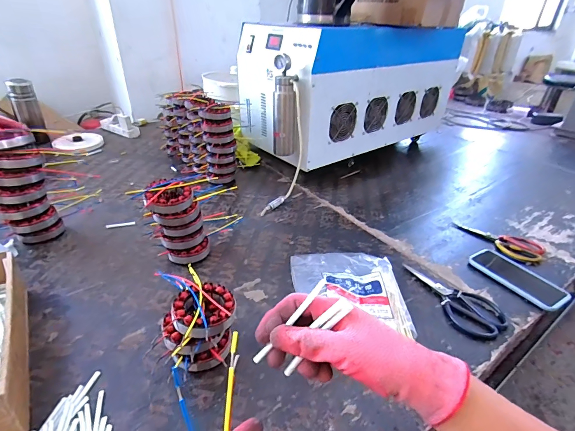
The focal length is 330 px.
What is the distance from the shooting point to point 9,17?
4.849 ft

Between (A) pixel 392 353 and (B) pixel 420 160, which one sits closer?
(A) pixel 392 353

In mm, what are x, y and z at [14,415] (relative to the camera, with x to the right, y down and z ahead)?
(-298, 218, 367)

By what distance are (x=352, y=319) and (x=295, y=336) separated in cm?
5.0

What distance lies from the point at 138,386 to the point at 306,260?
0.37m

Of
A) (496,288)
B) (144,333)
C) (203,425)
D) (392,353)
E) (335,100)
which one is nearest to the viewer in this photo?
(392,353)

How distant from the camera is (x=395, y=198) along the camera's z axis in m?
0.96

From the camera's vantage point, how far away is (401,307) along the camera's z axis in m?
0.58

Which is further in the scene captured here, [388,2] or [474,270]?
[388,2]

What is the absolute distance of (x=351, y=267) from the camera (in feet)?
2.20

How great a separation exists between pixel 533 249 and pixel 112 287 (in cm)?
90.0

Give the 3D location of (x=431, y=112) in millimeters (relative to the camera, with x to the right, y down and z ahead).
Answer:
(565, -405, 1287)

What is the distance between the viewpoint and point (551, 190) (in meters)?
1.02

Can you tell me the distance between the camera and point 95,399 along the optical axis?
440mm

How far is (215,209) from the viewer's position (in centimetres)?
87.7

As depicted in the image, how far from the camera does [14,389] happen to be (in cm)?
38.4

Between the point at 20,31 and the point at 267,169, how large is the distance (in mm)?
1434

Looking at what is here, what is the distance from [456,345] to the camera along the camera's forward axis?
529 millimetres

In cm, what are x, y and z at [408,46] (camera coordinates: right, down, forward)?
(39.2, -54.5, 105.6)

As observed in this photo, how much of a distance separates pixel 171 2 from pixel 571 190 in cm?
161.2

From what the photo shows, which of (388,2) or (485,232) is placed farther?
(388,2)

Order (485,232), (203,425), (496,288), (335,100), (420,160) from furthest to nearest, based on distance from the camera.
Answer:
(420,160)
(335,100)
(485,232)
(496,288)
(203,425)

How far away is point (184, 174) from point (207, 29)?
827 mm
